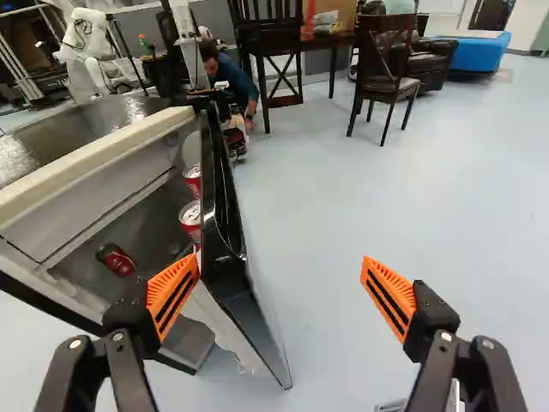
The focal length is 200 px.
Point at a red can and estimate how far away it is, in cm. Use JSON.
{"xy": [109, 253], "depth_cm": 56.0}
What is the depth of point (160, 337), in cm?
12.1
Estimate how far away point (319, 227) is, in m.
1.23
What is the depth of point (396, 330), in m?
0.13
